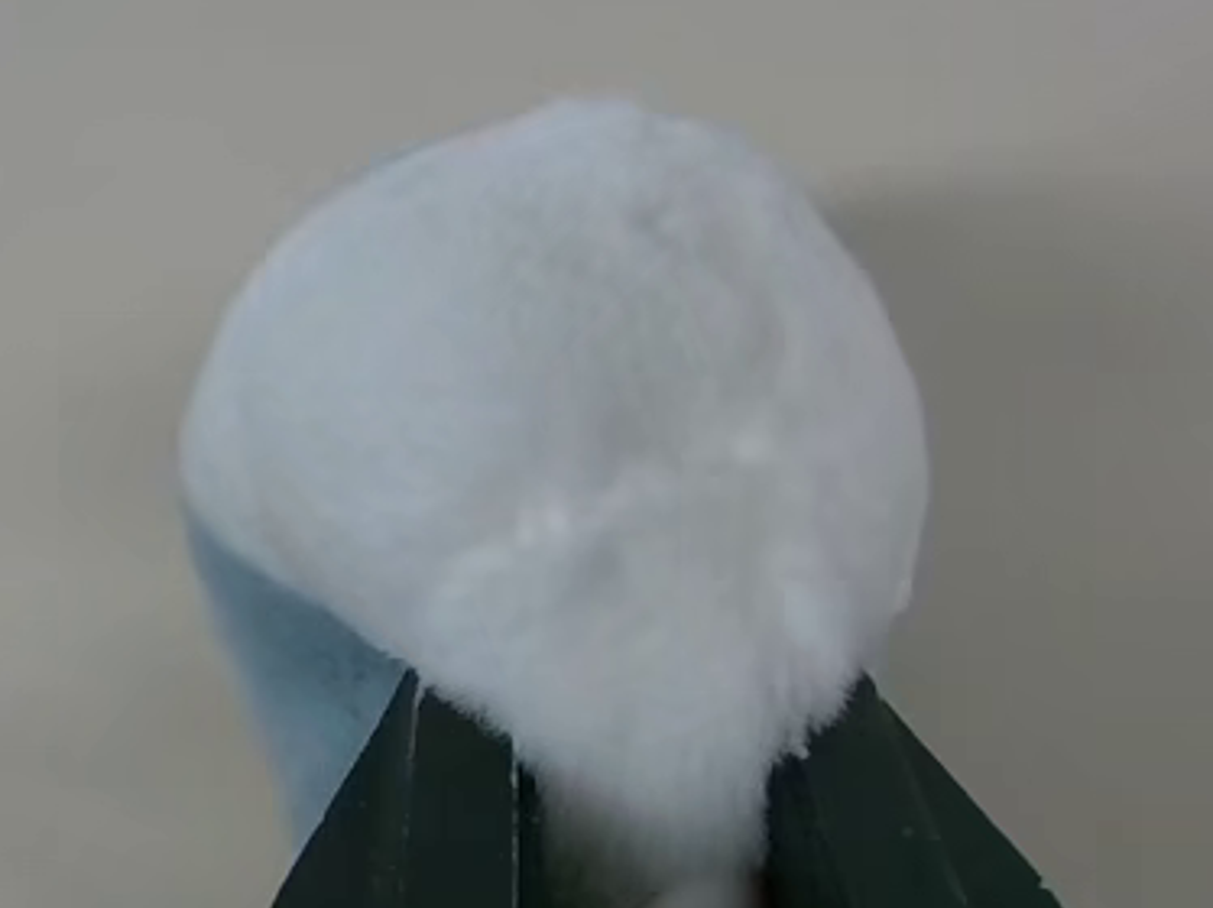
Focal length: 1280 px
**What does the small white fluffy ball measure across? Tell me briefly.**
Roughly 5.3 cm.

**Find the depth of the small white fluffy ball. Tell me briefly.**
About 7.2 cm from the camera.

